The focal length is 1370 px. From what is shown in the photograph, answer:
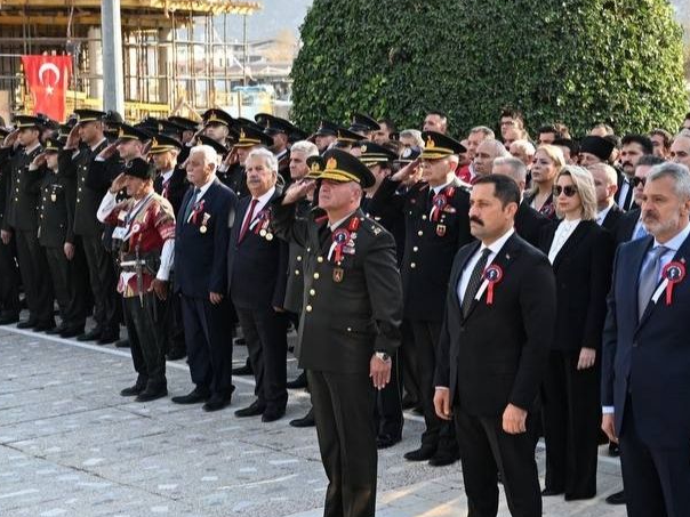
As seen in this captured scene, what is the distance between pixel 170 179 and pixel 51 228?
1498 mm

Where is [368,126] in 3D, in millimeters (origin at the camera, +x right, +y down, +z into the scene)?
(224, -1254, 12959)

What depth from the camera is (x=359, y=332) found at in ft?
21.8

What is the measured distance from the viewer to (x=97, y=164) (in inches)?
471

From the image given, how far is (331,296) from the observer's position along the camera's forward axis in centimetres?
669

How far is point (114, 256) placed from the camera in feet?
39.4

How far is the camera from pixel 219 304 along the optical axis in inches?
392

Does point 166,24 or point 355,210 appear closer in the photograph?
point 355,210

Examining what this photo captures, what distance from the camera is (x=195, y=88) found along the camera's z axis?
3848cm

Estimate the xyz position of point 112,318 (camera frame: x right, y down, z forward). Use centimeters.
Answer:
(-207, 54, 1251)

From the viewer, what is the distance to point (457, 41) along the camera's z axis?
44.6 feet

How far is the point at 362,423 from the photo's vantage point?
662cm

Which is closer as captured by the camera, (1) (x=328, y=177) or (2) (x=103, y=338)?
(1) (x=328, y=177)

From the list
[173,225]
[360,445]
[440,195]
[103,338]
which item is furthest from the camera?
[103,338]

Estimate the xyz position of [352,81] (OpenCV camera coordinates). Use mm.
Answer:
(81, -1842, 14271)

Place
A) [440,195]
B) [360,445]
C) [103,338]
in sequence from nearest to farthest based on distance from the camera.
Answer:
[360,445] < [440,195] < [103,338]

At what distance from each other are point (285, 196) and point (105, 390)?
312cm

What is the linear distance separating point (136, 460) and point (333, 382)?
2315mm

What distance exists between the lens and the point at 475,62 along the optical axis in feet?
44.6

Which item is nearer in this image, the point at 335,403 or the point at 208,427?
the point at 335,403

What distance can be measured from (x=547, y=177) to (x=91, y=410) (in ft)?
12.5

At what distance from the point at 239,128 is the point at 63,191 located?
65.7 inches

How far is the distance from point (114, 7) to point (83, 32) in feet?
67.3
